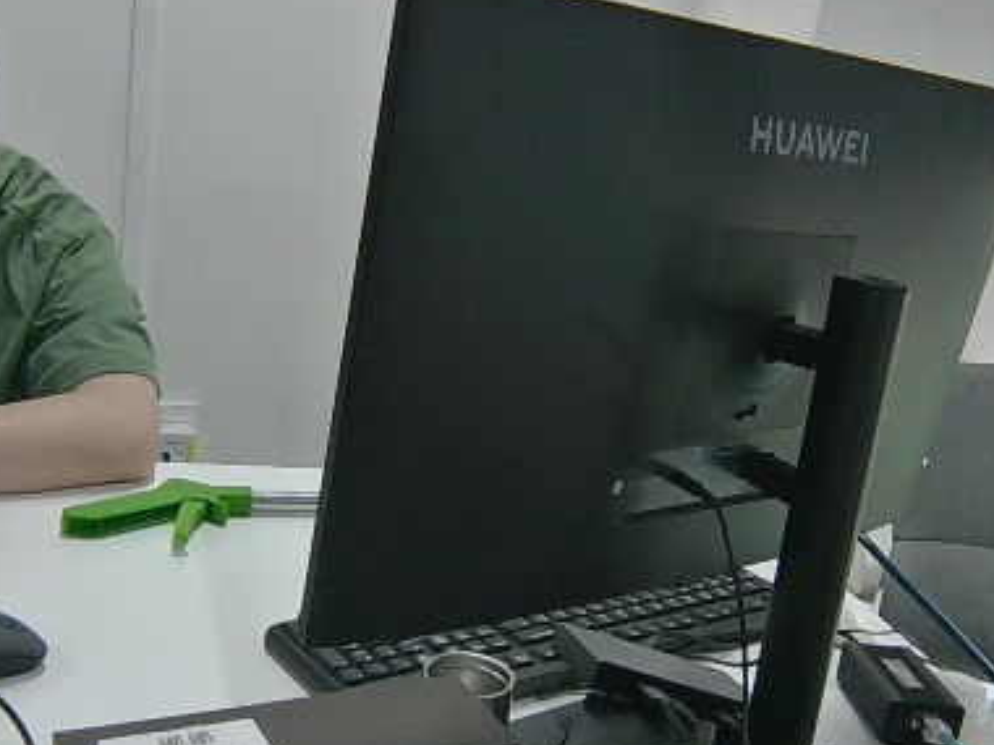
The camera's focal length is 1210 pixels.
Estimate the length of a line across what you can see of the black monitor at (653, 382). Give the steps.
True size: about 31.3 cm
Edges: (611, 594), (724, 27)
Size in the image = sqrt((724 - 611)^2 + (594 - 27)^2) = 578 px
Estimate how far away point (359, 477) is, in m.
0.559
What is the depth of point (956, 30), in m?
1.855
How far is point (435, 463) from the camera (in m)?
0.579
